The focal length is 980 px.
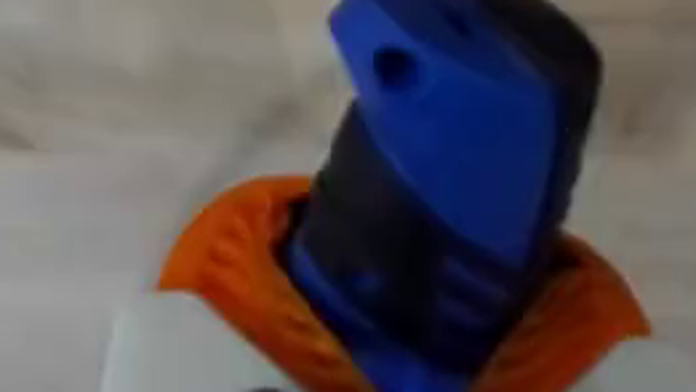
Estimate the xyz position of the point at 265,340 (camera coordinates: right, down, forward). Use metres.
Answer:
(-0.013, 0.023, 0.159)

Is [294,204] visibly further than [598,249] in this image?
No

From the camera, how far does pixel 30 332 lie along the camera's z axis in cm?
37.2

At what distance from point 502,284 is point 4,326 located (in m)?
0.257

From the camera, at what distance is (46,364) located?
37.3cm

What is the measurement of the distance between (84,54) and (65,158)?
39 millimetres

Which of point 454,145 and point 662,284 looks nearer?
point 454,145

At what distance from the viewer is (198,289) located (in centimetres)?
16.8

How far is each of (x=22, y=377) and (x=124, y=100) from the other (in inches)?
4.33

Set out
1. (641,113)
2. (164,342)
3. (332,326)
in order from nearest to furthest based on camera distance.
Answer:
(164,342)
(332,326)
(641,113)

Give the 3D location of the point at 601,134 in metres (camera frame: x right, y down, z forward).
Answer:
(0.097, -0.023, 0.367)

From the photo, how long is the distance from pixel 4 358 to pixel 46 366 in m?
0.016

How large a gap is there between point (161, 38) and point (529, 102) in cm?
23.5

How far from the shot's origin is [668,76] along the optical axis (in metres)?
0.365

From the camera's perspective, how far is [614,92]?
36.6 cm

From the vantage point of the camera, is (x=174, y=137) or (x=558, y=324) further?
(x=174, y=137)

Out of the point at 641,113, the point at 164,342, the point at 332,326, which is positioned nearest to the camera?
the point at 164,342

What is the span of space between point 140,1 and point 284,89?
0.062 m

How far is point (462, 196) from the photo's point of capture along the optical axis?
0.538 feet

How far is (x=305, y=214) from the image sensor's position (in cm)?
17.9

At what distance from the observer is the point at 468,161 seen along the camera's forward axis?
16.2 centimetres

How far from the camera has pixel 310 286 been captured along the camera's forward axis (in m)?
0.177

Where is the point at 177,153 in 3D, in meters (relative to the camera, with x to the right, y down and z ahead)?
(-0.063, -0.016, 0.368)
